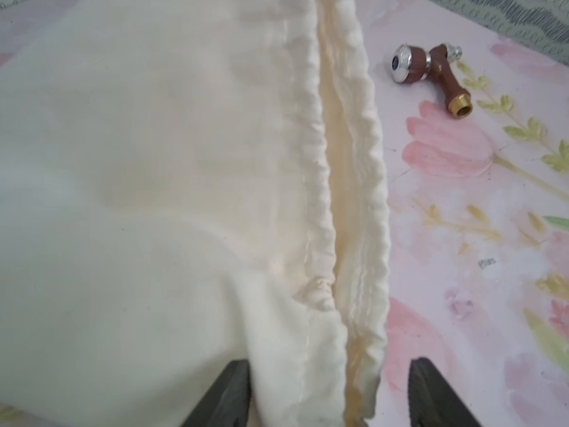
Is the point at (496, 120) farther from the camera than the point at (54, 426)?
Yes.
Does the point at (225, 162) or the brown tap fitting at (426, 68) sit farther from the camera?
The brown tap fitting at (426, 68).
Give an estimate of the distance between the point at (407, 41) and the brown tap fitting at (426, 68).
0.089 metres.
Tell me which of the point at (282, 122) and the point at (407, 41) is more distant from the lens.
The point at (407, 41).
